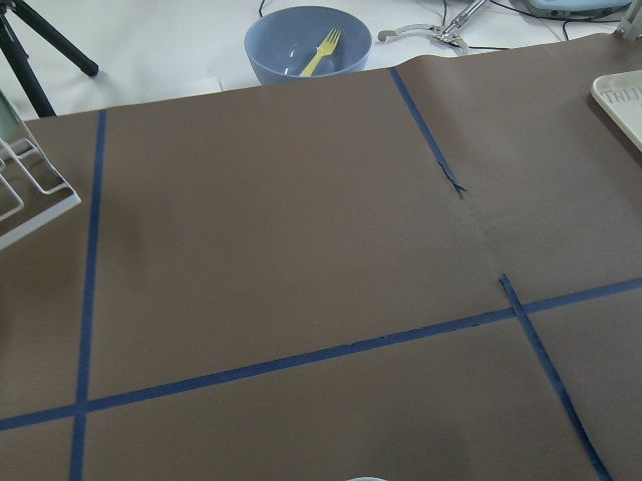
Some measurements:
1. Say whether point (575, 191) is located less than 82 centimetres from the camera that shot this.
yep
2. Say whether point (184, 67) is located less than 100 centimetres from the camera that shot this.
yep
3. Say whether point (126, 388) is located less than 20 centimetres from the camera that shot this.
nope
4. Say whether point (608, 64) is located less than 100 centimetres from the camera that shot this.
yep
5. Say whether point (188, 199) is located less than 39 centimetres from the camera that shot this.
nope
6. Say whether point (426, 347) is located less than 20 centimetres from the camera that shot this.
nope
